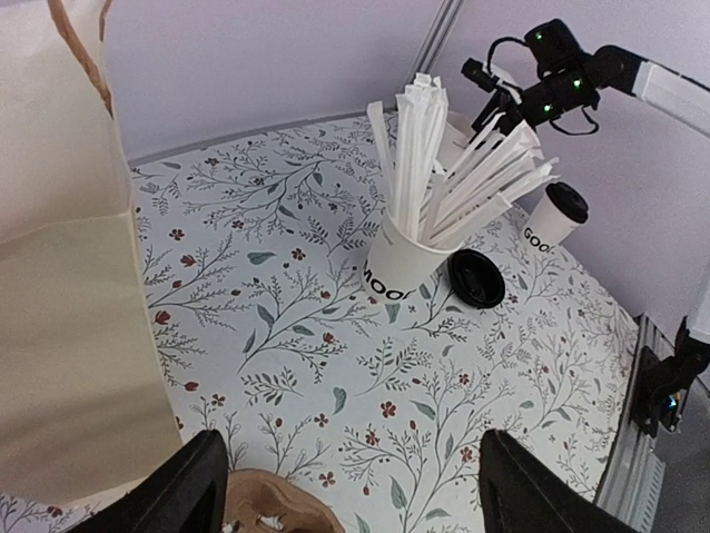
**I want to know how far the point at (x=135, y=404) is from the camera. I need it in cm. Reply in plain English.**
The camera is separated from the point at (x=135, y=404) by 12.3 centimeters.

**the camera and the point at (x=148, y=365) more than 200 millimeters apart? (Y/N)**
N

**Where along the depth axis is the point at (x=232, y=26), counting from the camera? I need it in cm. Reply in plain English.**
The z-distance from the camera to the point at (x=232, y=26) is 41.3 centimeters.

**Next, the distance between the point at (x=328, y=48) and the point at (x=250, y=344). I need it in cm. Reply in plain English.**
The actual distance between the point at (x=328, y=48) and the point at (x=250, y=344) is close to 49.9 centimeters.

